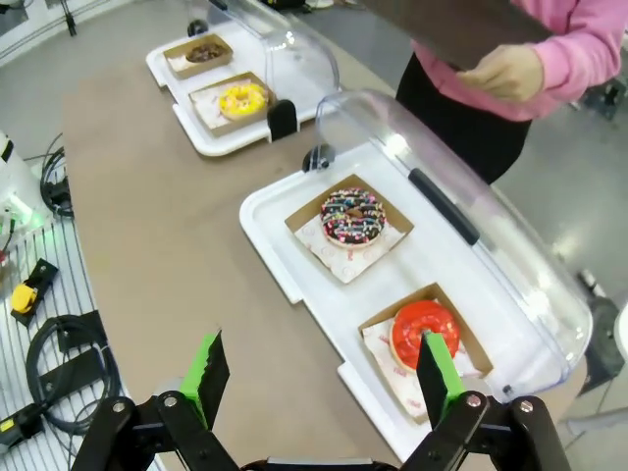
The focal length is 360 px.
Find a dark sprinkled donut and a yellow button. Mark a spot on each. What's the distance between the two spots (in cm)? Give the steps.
Dark sprinkled donut: pixel (351, 215), depth ≈ 51.1 cm
Yellow button: pixel (23, 298), depth ≈ 54.8 cm
Gap in the image plane ≈ 67.2 cm
Depth gap = 54.8 - 51.1 = 3.7 cm
Distance = sqrt(gap in the image plane^2 + depth gap^2) = sqrt(67.2^2 + 3.7^2) = 67.3 cm
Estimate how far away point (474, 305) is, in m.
0.48
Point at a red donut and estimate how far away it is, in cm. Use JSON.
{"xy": [419, 316], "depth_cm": 42.7}
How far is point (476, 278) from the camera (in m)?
0.50
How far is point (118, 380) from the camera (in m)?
0.53
